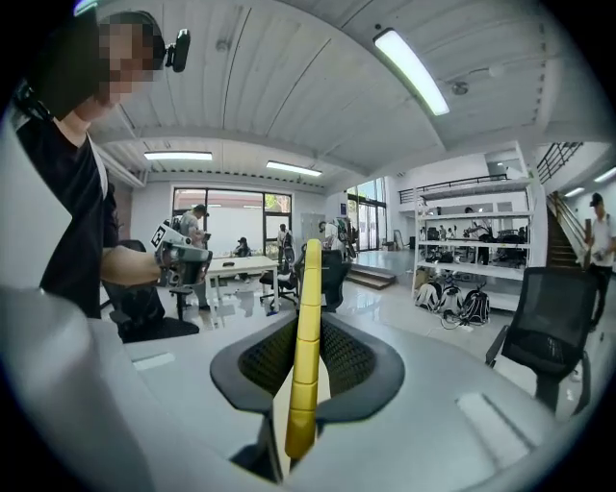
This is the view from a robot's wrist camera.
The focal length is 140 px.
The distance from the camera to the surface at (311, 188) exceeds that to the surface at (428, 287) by 3.0m.
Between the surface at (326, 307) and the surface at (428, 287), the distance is 1.6m.
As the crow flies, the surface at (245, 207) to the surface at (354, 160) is 3.2m.
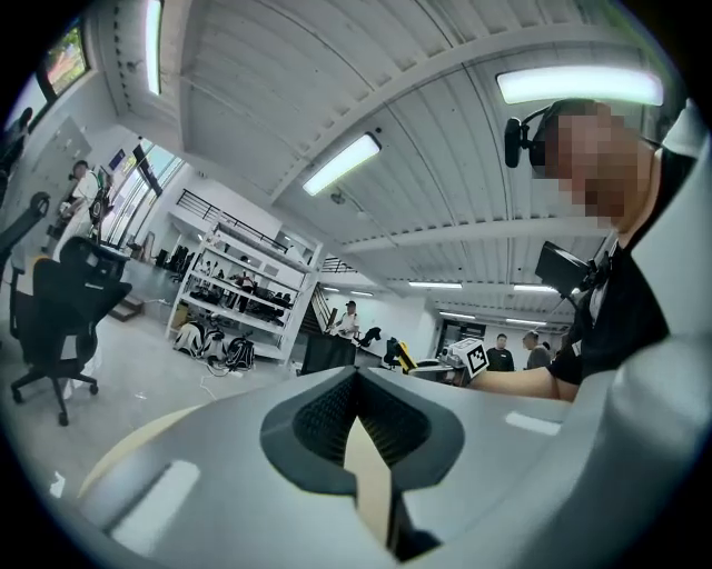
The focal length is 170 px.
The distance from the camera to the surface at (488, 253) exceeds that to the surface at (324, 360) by 1.1m.
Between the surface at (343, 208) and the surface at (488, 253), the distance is 2.6m.
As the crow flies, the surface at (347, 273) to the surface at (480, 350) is 5.6m.
